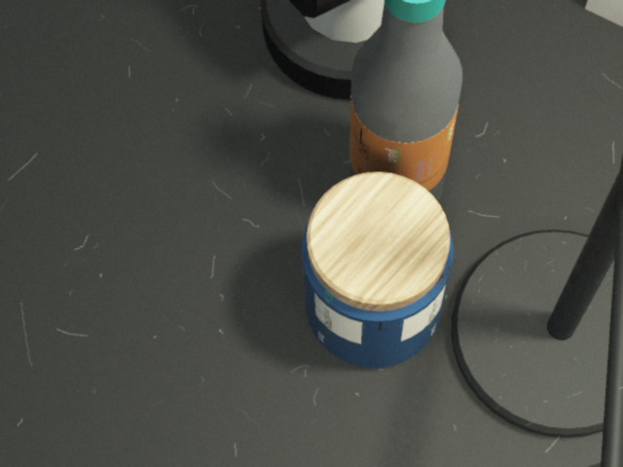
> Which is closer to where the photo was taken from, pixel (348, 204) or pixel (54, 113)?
pixel (348, 204)
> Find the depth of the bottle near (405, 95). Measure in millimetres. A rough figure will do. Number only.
658
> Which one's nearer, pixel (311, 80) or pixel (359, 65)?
pixel (359, 65)
